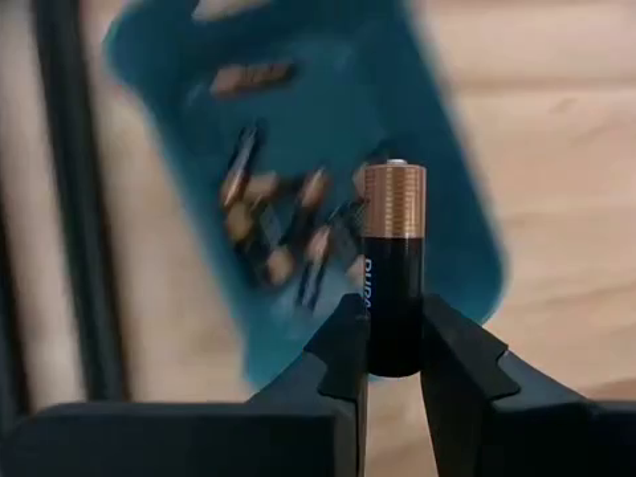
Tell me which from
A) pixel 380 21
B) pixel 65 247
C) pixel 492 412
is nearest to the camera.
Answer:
pixel 492 412

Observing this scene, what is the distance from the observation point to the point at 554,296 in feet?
0.987

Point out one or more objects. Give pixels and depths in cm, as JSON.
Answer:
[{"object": "teal bin", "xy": [455, 199], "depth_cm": 23.7}]

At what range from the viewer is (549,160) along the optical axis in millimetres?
297

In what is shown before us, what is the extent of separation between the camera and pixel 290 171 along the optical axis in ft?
0.914

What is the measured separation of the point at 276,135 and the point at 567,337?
0.255 metres

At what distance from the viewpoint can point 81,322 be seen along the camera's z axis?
10.38 inches

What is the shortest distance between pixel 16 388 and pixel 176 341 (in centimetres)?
8.7

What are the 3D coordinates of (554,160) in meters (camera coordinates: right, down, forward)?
(0.172, -0.057, 0.297)

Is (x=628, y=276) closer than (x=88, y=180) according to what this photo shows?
No

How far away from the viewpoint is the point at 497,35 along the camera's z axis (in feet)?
0.949

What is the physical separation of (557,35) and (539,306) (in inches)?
7.76

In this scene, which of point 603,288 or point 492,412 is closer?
point 492,412

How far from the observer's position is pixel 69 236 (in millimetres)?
261

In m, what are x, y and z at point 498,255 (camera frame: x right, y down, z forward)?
(0.093, 0.008, 0.213)

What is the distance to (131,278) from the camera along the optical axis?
0.275m

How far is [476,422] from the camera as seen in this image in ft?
0.206

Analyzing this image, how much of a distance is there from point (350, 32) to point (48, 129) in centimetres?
18.6
